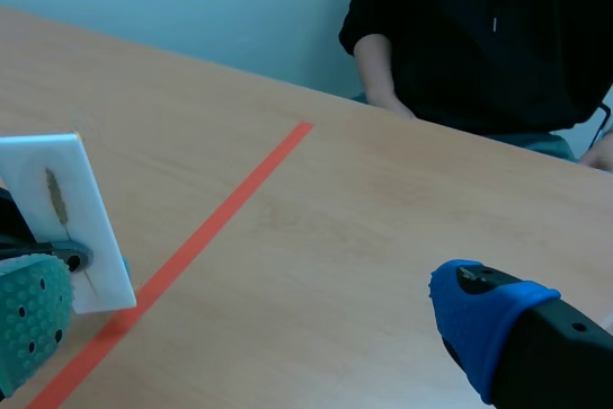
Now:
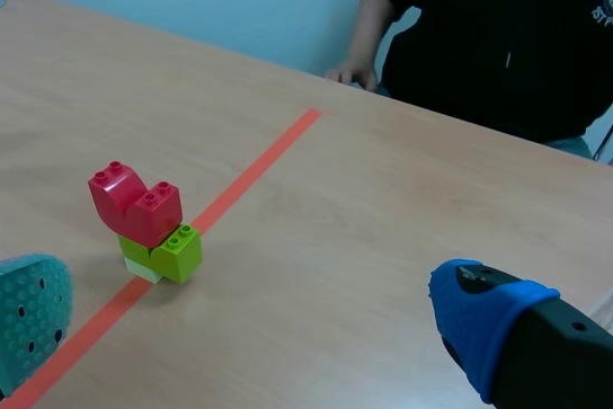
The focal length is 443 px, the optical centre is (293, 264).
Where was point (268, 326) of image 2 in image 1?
[270, 348]
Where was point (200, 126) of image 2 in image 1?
[189, 141]
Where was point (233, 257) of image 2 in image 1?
[230, 276]
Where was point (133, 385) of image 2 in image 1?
out of view
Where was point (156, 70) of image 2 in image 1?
[141, 85]
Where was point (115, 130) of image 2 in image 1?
[101, 147]
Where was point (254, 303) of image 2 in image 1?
[254, 325]
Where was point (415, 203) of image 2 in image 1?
[414, 214]
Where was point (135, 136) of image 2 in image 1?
[122, 153]
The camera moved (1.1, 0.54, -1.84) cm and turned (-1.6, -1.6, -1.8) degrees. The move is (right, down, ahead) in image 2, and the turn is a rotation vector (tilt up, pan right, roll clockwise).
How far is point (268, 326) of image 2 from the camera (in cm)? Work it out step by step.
Same point in image 1: (270, 348)
Lens distortion: small
Without the rotation = (270, 348) rotated by (1.6, 1.6, 1.8) degrees = (280, 335)
Shift in x = 280 - 268 = 12 px
Pixels from centre = 280 - 293 = -13 px
Depth = (focal length · move right - pixels from centre · move ahead) / shift = (443 · 1.1 - (-13) · (-1.84)) / 12 = (487.3 - 23.92) / 12 = 463.38 / 12 = 38.6 cm
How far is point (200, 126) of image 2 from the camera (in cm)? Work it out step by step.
Same point in image 1: (189, 141)
Lens distortion: small
Without the rotation = (189, 141) rotated by (1.6, 1.6, 1.8) degrees = (205, 125)
Shift in x = 205 - 200 = 5 px, too small to triangulate
Depth ≈ 57.8 cm
